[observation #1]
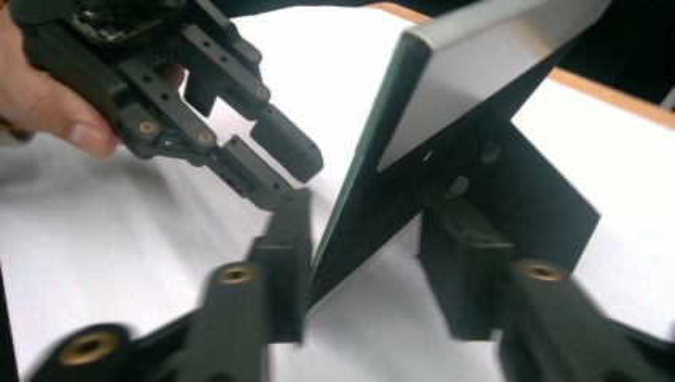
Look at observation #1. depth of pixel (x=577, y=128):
32.5 centimetres
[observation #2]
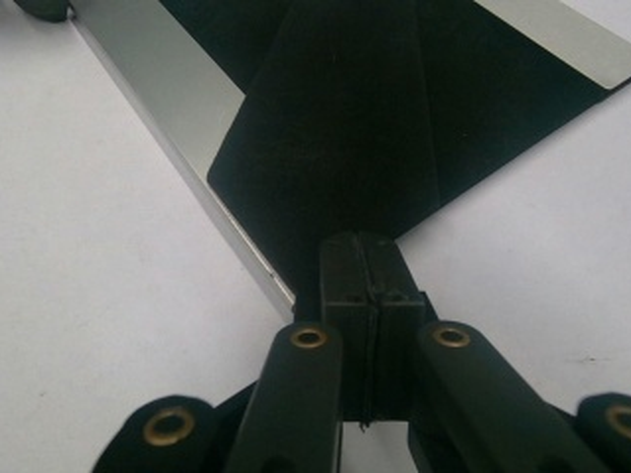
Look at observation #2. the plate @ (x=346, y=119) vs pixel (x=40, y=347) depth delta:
2.6 centimetres
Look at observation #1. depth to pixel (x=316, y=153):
17.7 centimetres
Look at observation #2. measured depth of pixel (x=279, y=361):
6.3 centimetres
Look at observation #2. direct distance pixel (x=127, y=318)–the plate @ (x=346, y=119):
8.4 centimetres
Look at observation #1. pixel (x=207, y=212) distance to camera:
22.5 centimetres
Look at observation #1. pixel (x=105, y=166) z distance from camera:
25.0 centimetres
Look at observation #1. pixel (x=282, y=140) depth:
17.4 centimetres
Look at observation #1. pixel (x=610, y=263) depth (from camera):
21.4 centimetres
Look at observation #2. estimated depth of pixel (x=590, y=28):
17.0 centimetres
